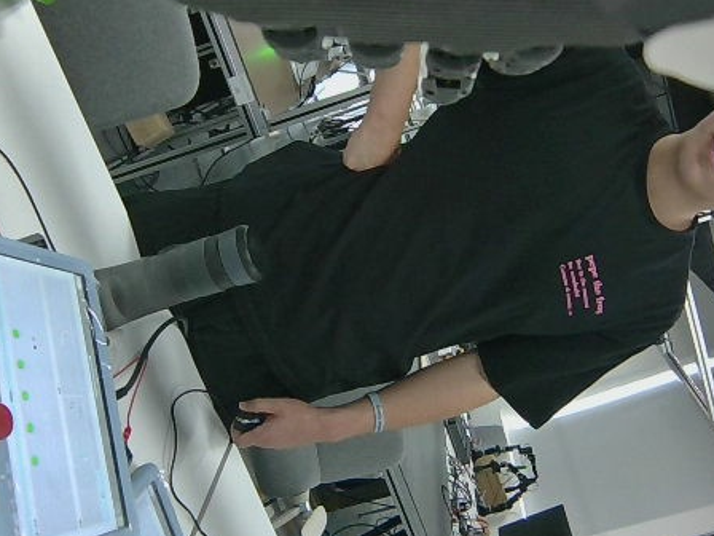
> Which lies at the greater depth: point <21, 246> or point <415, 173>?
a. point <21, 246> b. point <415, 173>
b. point <415, 173>
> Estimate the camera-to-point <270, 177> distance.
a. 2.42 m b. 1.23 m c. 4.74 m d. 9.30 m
b. 1.23 m
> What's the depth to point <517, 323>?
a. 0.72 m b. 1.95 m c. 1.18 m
c. 1.18 m
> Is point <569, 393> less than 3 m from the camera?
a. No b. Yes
b. Yes
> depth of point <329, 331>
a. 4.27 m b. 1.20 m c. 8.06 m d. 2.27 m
b. 1.20 m
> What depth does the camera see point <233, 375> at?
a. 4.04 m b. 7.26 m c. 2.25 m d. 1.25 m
d. 1.25 m
